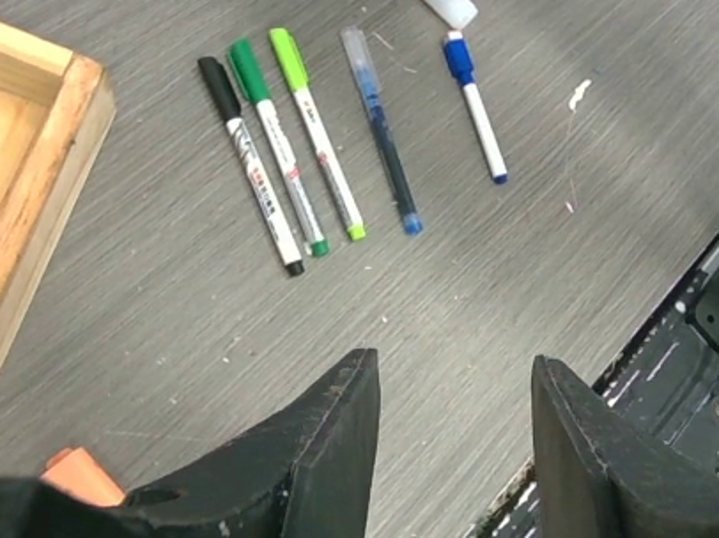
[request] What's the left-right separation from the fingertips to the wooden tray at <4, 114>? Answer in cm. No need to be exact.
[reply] Left 24 centimeters
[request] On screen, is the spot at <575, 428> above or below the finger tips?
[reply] Below
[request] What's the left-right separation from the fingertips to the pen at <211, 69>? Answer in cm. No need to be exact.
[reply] Left 15 centimeters
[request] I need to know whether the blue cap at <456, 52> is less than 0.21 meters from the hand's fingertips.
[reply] No
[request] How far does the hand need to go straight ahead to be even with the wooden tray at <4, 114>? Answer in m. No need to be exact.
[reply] Roughly 0.22 meters
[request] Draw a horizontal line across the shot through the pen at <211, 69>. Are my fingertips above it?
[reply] No
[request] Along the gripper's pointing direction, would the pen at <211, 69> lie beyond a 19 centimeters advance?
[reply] Yes
